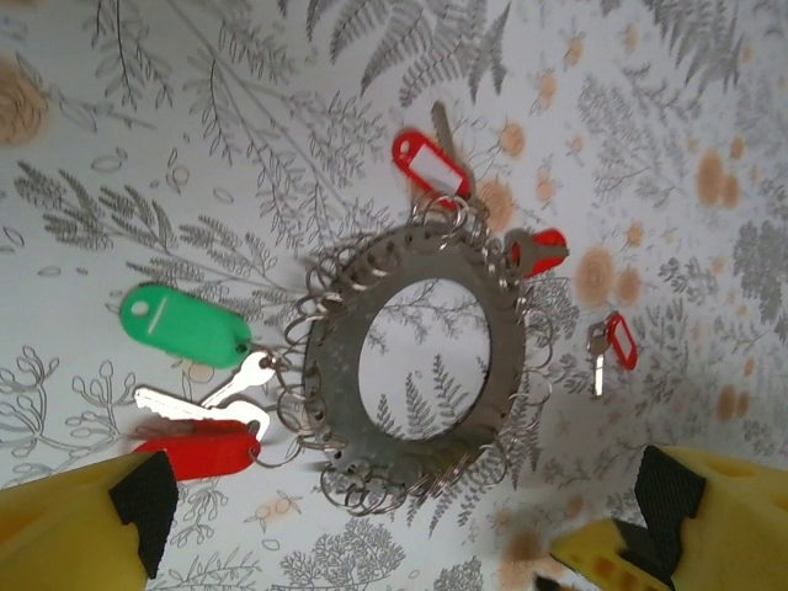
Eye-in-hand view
Plotting raw top-origin pixel (x, y) centers on a standard y-up chart, which point sits nearer the chart's top, the green key @ x=163, y=317 or the red tag @ x=219, y=448?
1. the red tag 2. the green key
1
Sliding the green key @ x=163, y=317 straight sideways in the image until it meets the red-tagged key @ x=619, y=335, which direction would it travel: right or left?
1. right 2. left
1
Does the red-tagged key @ x=619, y=335 sit sideways between the green key @ x=163, y=317 and the image's right edge?
1. yes 2. no
1
Would a student be correct in claiming the camera is closer to the red-tagged key @ x=619, y=335 than to the red tag @ x=219, y=448?
1. no 2. yes
1
